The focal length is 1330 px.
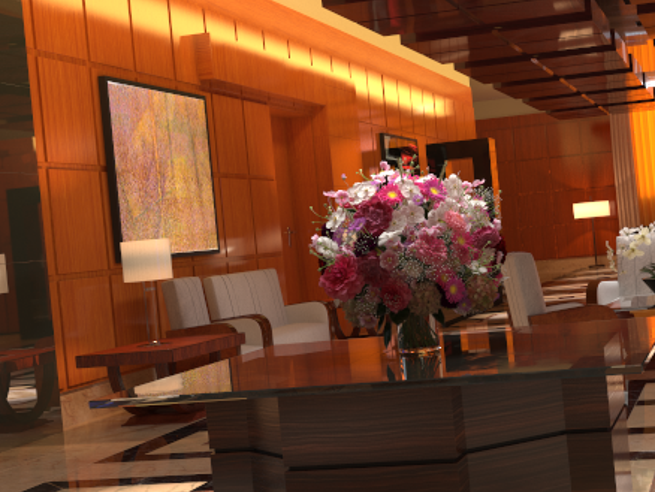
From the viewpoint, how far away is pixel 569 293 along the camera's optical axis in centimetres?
2041

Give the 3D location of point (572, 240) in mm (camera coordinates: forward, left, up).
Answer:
(31012, -5782, 142)

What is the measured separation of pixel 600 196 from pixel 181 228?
20.7m

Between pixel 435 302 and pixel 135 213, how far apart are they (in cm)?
675

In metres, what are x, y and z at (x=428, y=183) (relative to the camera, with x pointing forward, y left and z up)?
(4.25, -0.33, 0.20)

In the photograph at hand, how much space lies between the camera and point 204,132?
40.1ft

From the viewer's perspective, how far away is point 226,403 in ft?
14.3

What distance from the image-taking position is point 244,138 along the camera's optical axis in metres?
13.3

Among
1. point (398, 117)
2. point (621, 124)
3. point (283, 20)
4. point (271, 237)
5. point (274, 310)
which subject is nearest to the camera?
point (274, 310)

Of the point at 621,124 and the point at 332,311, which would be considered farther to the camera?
the point at 621,124

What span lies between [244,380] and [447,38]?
1114cm

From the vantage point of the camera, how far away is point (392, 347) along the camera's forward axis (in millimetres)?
4714

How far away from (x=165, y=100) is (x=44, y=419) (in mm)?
3404

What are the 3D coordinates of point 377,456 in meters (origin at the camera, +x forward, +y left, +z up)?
(3.80, -0.14, -0.61)

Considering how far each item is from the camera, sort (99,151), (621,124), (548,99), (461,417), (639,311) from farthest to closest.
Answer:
(621,124) > (548,99) > (99,151) > (639,311) > (461,417)

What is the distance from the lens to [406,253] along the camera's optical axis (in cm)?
419

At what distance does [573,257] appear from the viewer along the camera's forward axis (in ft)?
102

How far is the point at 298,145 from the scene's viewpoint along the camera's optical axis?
616 inches

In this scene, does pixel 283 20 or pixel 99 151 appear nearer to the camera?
pixel 99 151

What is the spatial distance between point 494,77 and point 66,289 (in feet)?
34.4

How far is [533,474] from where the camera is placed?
13.0 ft

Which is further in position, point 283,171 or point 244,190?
point 283,171

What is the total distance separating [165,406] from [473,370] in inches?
235
